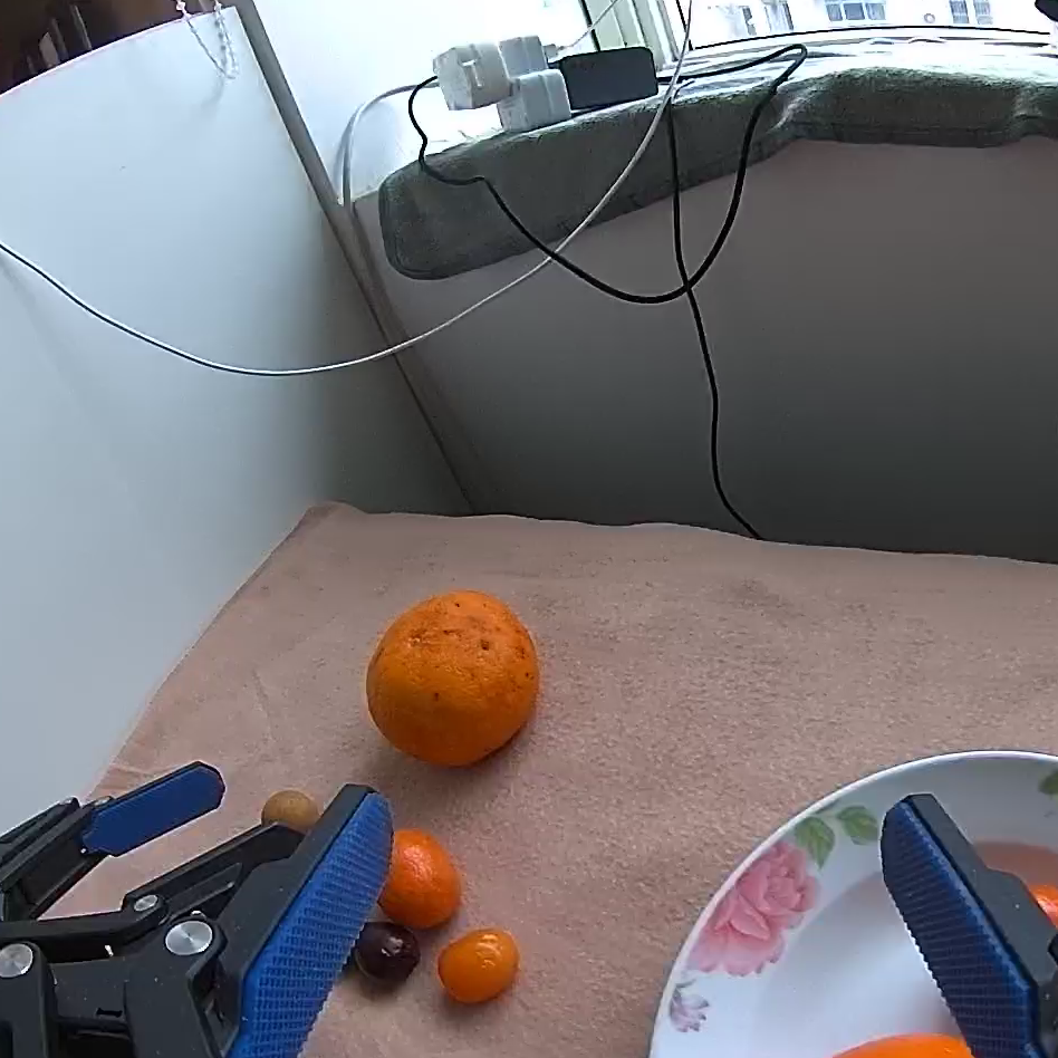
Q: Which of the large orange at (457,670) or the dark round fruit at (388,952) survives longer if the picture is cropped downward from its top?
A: the dark round fruit
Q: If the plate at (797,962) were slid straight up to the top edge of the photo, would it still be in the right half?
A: yes
